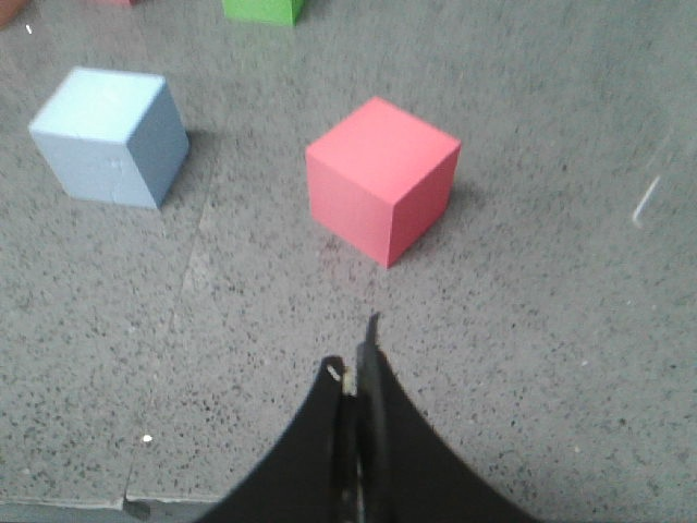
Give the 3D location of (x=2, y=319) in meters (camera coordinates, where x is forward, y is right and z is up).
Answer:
(0.295, -0.192, -0.038)

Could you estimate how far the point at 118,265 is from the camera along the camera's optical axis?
1.035 feet

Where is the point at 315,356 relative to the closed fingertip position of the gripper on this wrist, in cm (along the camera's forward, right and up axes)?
(16.2, -2.0, -2.4)

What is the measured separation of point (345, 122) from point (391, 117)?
1.02 inches

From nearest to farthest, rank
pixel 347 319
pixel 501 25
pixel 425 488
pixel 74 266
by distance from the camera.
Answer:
pixel 425 488 < pixel 347 319 < pixel 74 266 < pixel 501 25

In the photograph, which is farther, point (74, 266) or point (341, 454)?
point (74, 266)

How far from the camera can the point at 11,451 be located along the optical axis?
25.4 cm

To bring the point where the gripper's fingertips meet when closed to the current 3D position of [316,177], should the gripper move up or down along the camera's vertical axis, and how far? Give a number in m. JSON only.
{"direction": "up", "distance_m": 0.073}

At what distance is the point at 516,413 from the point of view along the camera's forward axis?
0.260 meters

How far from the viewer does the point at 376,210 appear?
27.6 centimetres

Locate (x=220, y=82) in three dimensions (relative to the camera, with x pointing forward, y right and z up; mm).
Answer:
(414, -102, 130)

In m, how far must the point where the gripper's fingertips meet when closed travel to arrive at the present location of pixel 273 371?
0.166

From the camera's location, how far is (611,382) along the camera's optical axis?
26.9 centimetres

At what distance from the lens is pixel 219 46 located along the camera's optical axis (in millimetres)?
441

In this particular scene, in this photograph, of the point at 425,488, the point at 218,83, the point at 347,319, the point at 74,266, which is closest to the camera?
the point at 425,488

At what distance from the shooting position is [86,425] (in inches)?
10.27

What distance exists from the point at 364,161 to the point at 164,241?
5.32 inches

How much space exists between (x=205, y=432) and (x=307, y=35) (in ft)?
1.082

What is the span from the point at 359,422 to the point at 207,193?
0.276 meters

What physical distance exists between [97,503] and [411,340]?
0.541 ft

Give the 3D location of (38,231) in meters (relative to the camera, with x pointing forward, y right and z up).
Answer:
(0.330, -0.193, 0.012)

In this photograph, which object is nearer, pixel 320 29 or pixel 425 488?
pixel 425 488

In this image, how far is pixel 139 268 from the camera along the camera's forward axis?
0.314 meters

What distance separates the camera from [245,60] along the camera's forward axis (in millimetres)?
429

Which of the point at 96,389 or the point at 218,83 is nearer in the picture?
the point at 96,389

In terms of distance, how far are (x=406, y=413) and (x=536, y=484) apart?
0.189 metres

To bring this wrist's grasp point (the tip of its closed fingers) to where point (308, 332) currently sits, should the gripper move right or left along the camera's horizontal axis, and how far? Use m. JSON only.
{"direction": "left", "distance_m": 0.024}
